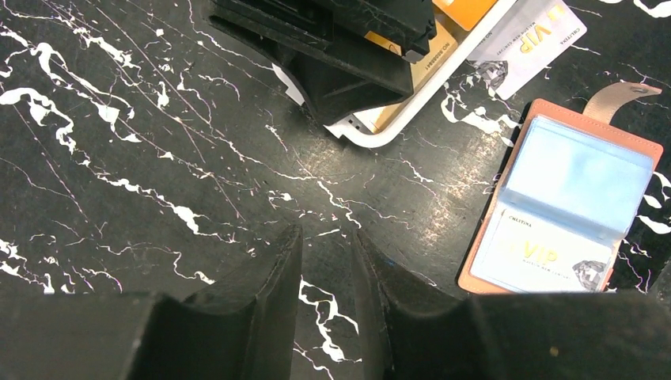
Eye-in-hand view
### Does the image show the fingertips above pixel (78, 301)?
yes

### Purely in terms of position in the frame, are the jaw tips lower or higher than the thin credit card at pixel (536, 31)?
lower

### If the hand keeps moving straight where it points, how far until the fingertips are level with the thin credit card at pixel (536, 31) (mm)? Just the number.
188

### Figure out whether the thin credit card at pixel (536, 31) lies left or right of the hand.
right

